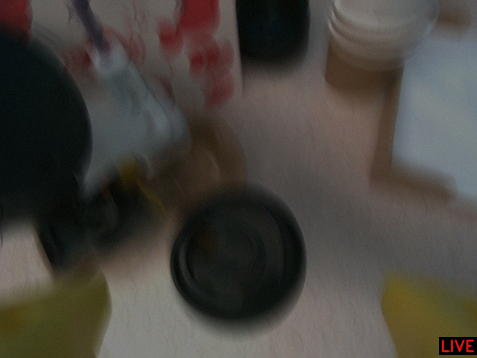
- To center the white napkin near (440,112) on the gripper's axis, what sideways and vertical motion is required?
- Right 20.9 cm, up 0.3 cm.
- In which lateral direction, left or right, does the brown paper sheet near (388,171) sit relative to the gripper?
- Right.
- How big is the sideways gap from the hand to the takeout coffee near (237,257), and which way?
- Left 0.3 cm.
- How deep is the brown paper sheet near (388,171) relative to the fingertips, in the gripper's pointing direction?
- Approximately 18.1 cm.
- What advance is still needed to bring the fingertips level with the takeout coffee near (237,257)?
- Approximately 7.3 cm.
